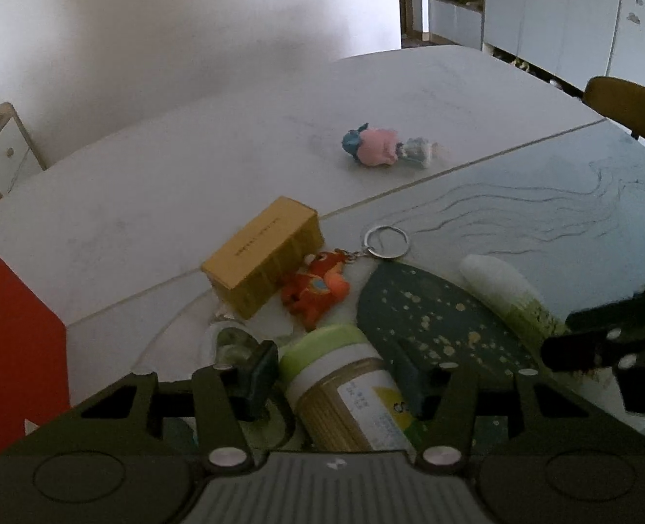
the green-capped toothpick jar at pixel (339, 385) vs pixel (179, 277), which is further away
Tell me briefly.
Pixel (179, 277) is further.
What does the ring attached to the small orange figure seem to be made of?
Shiny metal
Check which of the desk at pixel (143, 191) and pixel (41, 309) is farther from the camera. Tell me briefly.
Looks like the desk at pixel (143, 191).
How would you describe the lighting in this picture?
Dim and uneven
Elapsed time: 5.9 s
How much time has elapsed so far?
So far, 5.9 seconds have elapsed.
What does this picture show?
A gripper's dark jaws are close to a green-lidded container on a pale marbled table, with a yellowish box, an orange figure on a keyring and other small items around it.
